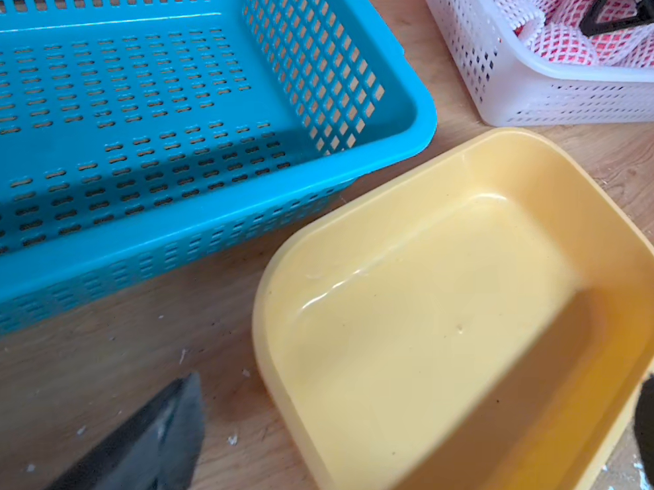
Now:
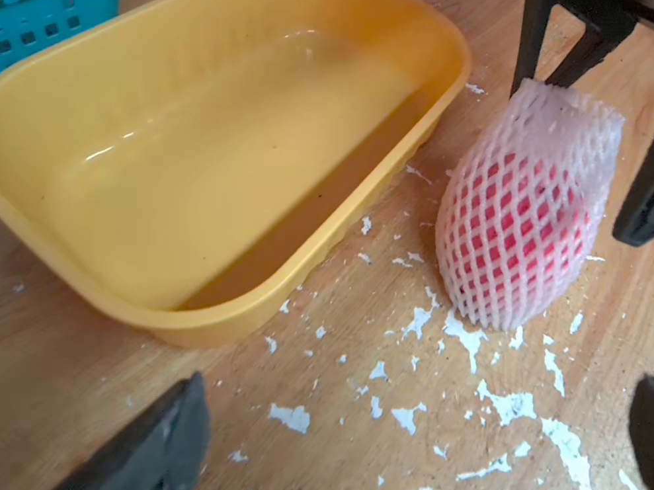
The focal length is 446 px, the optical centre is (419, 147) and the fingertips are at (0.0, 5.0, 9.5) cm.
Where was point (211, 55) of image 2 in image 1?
[420, 212]
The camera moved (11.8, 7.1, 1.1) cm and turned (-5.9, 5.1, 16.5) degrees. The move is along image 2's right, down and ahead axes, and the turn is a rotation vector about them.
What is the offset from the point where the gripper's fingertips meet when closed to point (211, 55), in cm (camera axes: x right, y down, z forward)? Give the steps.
In image 1: (420, 212)
Lens distortion: small
With the camera's turn undone = (420, 212) rotated by (5.9, -5.1, -16.5) degrees = (393, 169)
Shift in x = 393 - 211 = 182 px
Pixels from centre = 393 - 419 = -26 px
Depth = (focal length * move right - pixels from centre * move ahead) / shift = (446 * 11.8 - (-26) * 1.1) / 182 = (5262.8 - (-28.6)) / 182 = 5291.4 / 182 = 29.1 cm
Right of the camera: about -13.6 cm
Down from the camera: about -5.6 cm
From the fingertips = (right, down, depth) - fingertips = (-13.6, -5.6, 29.1) - (0.0, 5.0, 9.5) = (-13.6, -10.6, 19.6) cm
Between the fingers? no
